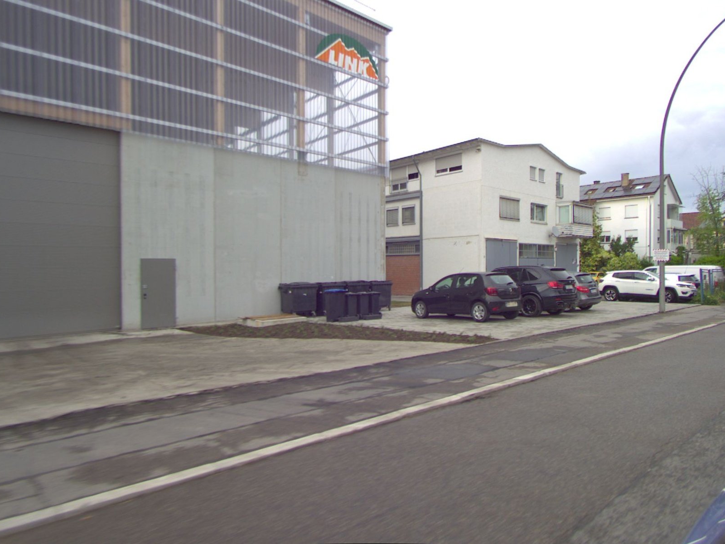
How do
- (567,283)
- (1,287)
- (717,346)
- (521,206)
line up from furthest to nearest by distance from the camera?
(521,206), (567,283), (1,287), (717,346)

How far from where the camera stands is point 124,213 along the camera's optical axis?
46.2 ft

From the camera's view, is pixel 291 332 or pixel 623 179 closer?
pixel 291 332

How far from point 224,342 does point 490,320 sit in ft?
25.2

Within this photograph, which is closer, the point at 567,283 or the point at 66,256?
the point at 66,256

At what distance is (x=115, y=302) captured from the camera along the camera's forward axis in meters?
14.3

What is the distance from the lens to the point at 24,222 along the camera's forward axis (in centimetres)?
1284

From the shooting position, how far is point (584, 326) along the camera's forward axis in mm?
11478

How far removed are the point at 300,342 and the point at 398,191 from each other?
969 inches

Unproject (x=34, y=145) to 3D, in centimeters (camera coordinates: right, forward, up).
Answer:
(-923, 1293, 342)

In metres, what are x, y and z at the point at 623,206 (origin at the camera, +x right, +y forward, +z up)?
(30.66, 51.84, 7.40)

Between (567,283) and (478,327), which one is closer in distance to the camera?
(478,327)

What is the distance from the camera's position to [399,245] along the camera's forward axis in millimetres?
34094

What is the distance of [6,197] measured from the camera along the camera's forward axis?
12.6 meters

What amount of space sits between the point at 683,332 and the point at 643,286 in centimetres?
1286

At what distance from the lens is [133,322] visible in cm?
1430

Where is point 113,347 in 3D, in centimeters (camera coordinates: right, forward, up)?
(-626, 1157, -184)

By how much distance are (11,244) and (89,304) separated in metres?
2.50

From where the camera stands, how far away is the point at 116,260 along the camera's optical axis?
14246mm

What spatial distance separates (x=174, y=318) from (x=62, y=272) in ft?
11.0

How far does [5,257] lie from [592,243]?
51514 mm

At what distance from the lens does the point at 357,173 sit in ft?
65.3

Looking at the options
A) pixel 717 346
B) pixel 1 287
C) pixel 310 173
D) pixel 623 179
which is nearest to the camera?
pixel 717 346
